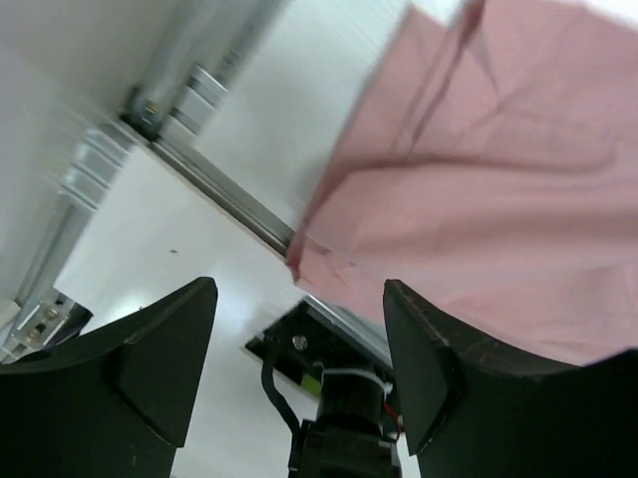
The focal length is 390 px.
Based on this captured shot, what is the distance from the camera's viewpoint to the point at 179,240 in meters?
0.348

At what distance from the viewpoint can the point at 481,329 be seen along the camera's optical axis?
1.106 ft

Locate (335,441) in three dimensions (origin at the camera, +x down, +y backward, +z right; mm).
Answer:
(150, -294, 18)

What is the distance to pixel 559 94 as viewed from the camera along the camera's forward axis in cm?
23.1

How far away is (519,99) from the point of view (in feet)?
0.776

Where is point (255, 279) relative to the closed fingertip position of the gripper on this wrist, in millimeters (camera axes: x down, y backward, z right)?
(16, -205, -45)

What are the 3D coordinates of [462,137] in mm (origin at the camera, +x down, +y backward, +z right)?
(-69, -256, 99)

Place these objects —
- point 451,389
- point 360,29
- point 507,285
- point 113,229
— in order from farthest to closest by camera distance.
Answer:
point 113,229 > point 507,285 > point 360,29 > point 451,389

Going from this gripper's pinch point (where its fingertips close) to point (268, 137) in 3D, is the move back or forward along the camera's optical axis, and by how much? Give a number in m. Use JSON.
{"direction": "forward", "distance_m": 0.134}

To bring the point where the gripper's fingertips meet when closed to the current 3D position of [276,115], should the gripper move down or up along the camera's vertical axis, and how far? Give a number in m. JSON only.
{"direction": "up", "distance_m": 0.106}

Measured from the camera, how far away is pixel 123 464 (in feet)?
0.271

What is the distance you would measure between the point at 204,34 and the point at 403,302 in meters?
0.257

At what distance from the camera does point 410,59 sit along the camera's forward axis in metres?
0.237

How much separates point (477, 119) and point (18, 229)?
0.382m

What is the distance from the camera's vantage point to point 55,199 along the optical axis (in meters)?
0.353

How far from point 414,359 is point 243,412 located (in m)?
0.436

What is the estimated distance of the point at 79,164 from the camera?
0.329 meters

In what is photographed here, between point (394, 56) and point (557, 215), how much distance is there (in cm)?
15.8

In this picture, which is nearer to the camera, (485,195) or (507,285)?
(485,195)

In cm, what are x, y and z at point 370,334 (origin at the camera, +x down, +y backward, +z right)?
(8.7, -37.3, 5.6)

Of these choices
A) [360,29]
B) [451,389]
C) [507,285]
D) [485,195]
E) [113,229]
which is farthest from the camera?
[113,229]

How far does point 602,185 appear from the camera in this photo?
254mm

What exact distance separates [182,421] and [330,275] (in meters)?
0.215

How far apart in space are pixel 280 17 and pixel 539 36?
0.494 feet

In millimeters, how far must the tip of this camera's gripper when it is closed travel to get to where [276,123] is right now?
163

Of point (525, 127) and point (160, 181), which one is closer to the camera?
point (525, 127)

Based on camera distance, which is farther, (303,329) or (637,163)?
(303,329)
